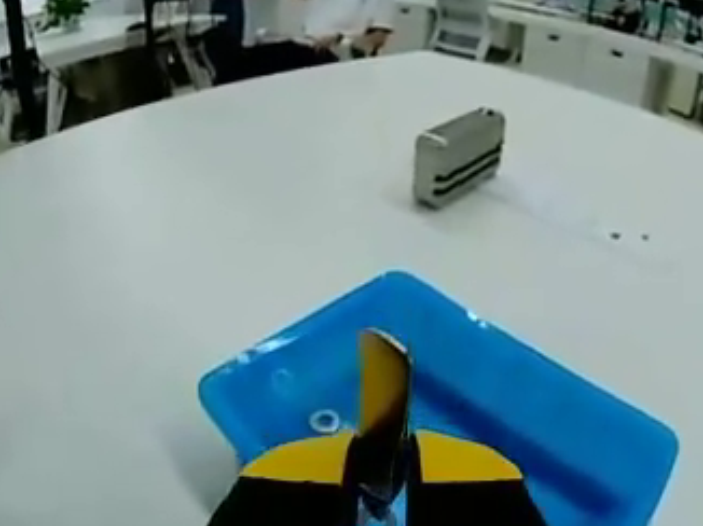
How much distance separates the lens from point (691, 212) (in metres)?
0.400

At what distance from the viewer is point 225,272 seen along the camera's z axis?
0.321 m

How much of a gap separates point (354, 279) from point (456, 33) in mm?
2611

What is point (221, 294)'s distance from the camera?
0.991ft

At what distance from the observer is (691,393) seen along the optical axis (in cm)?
21.9

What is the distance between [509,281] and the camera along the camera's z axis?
0.317m

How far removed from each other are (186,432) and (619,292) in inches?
12.01

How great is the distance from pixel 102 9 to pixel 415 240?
4.284 meters

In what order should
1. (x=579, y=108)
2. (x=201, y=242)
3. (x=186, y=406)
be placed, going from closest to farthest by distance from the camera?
(x=186, y=406), (x=201, y=242), (x=579, y=108)

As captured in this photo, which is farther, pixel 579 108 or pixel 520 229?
pixel 579 108

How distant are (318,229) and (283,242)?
33 millimetres

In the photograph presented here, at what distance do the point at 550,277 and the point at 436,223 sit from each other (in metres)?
0.108

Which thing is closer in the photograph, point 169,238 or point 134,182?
point 169,238

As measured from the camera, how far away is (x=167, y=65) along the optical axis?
186.2cm

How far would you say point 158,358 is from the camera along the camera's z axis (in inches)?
9.93

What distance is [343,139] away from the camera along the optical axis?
533 millimetres

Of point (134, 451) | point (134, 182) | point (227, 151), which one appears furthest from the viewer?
point (227, 151)

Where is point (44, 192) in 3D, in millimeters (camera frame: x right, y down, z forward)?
(-342, -66, 417)

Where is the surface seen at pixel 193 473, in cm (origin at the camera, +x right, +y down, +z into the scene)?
(-7.7, 10.3, 19.4)

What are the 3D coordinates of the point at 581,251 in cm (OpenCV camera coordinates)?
(19.0, -0.6, 34.6)

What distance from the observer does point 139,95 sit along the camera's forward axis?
1.998 meters

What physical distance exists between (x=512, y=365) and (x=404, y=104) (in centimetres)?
53.7

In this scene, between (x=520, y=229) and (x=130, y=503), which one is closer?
(x=130, y=503)
